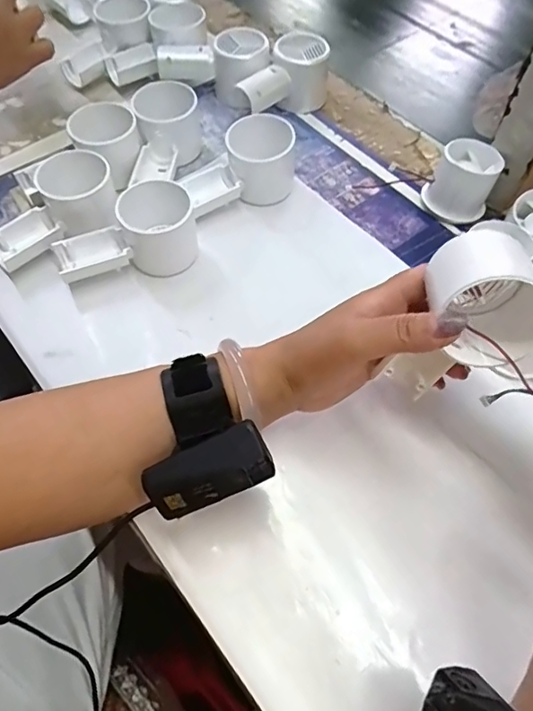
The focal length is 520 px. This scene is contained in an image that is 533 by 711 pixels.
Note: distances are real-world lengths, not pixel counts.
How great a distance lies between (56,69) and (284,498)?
509 millimetres

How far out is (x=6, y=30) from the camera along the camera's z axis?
0.452 m

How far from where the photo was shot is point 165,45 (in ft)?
1.759

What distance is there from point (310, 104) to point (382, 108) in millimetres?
78

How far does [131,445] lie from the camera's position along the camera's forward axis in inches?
11.92

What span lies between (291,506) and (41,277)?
277 millimetres

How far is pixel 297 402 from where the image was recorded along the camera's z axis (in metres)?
0.319

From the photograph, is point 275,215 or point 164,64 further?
point 164,64

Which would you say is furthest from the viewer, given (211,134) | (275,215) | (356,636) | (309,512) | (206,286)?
(211,134)

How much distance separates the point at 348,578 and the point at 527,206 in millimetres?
319

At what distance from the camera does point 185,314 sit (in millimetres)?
408

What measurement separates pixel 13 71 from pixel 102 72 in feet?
0.345

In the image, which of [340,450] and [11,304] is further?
[11,304]

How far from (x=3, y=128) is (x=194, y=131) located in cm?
19.8

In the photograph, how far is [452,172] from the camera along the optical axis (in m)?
0.433

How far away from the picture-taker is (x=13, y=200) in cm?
47.4

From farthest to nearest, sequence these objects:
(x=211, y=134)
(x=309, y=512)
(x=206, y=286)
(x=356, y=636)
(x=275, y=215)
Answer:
(x=211, y=134)
(x=275, y=215)
(x=206, y=286)
(x=309, y=512)
(x=356, y=636)

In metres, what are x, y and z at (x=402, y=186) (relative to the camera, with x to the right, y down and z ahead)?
(0.122, -0.152, 0.464)

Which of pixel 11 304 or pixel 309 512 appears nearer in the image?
pixel 309 512

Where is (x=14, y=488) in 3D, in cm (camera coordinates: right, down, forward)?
(-13.9, 7.4, 28.4)

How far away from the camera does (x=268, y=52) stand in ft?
1.714

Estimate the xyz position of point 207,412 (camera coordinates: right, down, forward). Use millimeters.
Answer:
(-35, 34, 304)

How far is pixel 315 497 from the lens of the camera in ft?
1.112
